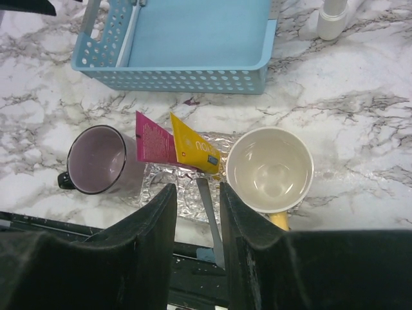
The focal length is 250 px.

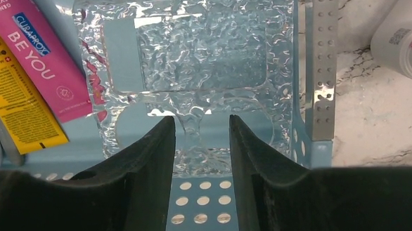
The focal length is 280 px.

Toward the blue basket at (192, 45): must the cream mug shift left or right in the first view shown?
left
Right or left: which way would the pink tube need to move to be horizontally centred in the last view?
right
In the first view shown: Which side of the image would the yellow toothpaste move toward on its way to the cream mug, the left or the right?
right
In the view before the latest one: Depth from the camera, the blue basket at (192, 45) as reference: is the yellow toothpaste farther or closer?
closer
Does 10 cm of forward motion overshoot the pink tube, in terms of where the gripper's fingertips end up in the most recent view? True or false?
True
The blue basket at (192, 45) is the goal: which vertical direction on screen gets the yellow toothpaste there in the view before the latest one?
up
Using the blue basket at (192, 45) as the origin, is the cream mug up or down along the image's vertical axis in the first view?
down
